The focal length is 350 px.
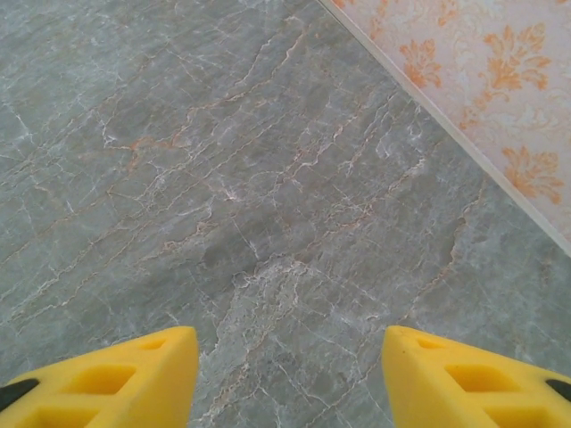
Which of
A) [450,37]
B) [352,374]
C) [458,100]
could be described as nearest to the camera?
[352,374]

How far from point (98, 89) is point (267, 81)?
134mm

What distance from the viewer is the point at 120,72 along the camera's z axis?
282 millimetres

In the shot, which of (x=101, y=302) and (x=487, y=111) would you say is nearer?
(x=101, y=302)

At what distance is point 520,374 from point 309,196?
0.598ft

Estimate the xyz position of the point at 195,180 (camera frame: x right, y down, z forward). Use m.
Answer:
(-0.065, -0.021, 0.242)

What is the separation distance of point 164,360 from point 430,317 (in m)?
0.179

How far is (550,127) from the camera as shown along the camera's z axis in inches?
10.03

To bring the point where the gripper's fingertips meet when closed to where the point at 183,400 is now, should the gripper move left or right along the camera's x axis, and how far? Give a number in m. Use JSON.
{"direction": "left", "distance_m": 0.026}

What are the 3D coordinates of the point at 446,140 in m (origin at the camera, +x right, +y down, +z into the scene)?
(0.120, -0.054, 0.265)

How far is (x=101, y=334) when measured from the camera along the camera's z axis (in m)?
0.197

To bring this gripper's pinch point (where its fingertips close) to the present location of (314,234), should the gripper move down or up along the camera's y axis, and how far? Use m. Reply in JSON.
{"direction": "up", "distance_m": 0.020}

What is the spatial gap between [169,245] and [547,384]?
7.92 inches

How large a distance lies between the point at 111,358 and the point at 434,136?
260 mm

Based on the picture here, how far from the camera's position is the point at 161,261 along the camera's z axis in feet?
0.711

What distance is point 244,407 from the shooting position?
0.605ft

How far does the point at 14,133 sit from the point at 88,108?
0.176 ft

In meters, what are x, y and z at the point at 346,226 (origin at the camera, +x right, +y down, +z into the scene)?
(0.038, 0.010, 0.231)

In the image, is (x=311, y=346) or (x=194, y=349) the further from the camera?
(x=311, y=346)

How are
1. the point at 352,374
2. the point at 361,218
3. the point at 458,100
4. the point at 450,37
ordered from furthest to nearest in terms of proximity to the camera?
the point at 458,100 → the point at 450,37 → the point at 361,218 → the point at 352,374

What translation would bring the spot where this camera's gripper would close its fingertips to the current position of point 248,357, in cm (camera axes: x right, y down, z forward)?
(-2.3, 4.7, 10.2)

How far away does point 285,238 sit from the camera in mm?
226

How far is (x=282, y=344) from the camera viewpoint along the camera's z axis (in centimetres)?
19.9

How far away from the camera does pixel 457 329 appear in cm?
20.6

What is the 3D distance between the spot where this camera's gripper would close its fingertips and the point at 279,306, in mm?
117

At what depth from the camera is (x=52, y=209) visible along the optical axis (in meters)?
0.229

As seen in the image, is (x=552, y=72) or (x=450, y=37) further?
(x=450, y=37)
